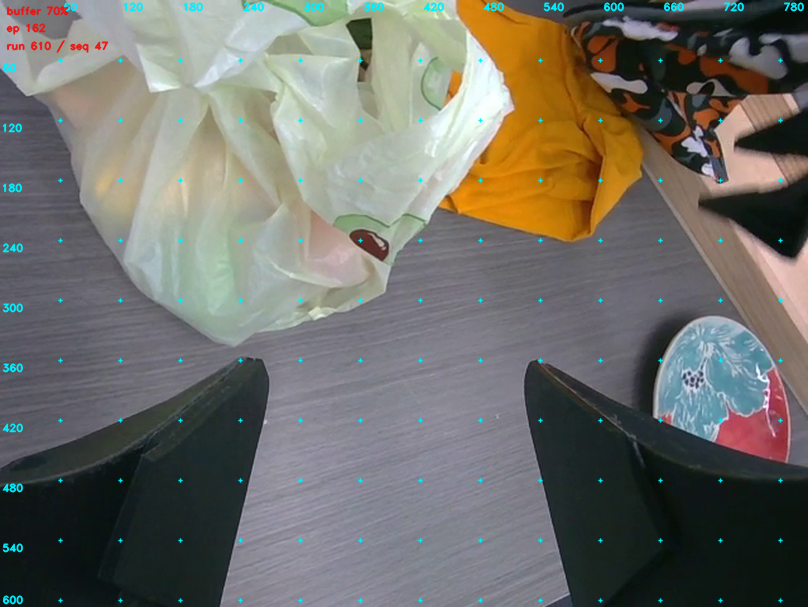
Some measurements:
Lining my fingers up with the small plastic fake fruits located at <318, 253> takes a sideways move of 5.0 cm left.
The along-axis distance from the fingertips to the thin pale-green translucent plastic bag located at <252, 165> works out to 14.6 cm.
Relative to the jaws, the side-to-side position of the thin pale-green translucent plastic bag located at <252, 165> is 7.7 cm left.
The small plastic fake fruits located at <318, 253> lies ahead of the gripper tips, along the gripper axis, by 14.5 cm.
